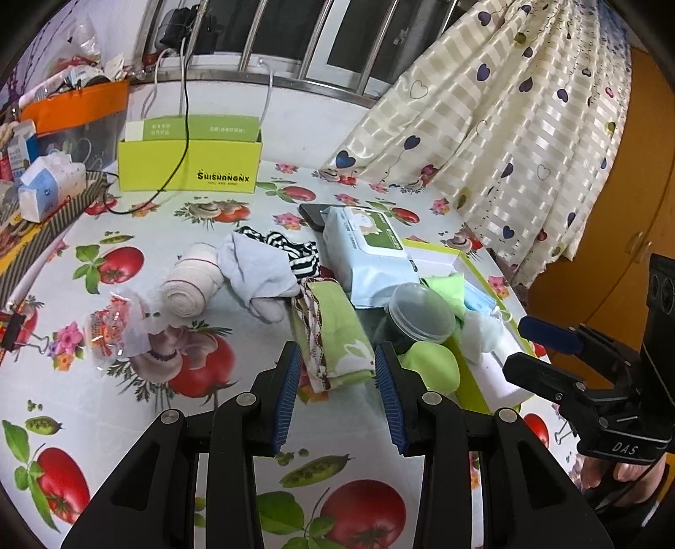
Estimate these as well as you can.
What width must the gripper clear to close on the white cloth @ (258, 273)?
Roughly 56 millimeters.
How far is the white cloth @ (258, 273) away from the green cloth @ (451, 286)?
Roughly 243 millimeters.
What's the z-distance of the yellow-green box @ (226, 145) from the camera?
Roughly 355 millimeters.
Please identify which of the white cloth @ (258, 273) and the green cloth @ (451, 286) is nearest the camera.
The white cloth.
